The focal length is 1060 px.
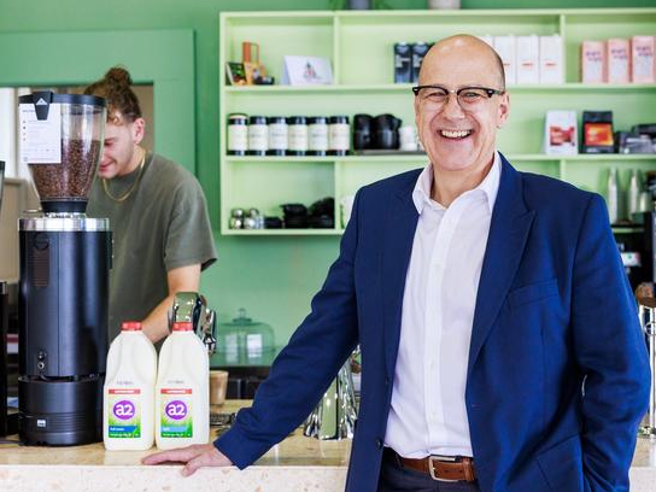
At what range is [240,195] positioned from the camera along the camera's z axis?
529 cm

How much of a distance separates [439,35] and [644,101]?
1045 mm

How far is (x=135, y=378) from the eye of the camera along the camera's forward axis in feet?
6.83

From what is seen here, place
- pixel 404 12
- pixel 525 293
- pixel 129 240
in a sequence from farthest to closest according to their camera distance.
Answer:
1. pixel 404 12
2. pixel 129 240
3. pixel 525 293

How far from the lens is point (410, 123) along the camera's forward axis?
5.22 meters

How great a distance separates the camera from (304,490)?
6.63 feet

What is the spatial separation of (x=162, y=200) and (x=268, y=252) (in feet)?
7.53

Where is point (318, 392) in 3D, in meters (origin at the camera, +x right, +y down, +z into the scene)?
(-0.02, 0.28, 2.00)

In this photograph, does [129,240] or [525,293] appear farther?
[129,240]

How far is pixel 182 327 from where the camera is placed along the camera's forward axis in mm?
2093

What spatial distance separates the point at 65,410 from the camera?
213cm

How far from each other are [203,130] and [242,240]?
1.92ft

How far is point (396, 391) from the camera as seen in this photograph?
180 centimetres

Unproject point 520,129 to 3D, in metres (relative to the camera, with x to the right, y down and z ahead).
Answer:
(0.94, -0.57, 5.24)

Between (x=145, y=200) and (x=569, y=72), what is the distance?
281 centimetres

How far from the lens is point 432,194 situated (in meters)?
1.90

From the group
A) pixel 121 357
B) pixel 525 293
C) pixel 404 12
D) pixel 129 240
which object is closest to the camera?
pixel 525 293

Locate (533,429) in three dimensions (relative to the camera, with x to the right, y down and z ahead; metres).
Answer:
(0.33, 0.29, 1.69)

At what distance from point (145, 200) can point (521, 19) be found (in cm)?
268

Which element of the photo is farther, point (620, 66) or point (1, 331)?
point (620, 66)

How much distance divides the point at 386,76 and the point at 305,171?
2.02ft

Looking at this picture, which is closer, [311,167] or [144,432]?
[144,432]

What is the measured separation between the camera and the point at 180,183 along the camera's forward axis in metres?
3.04
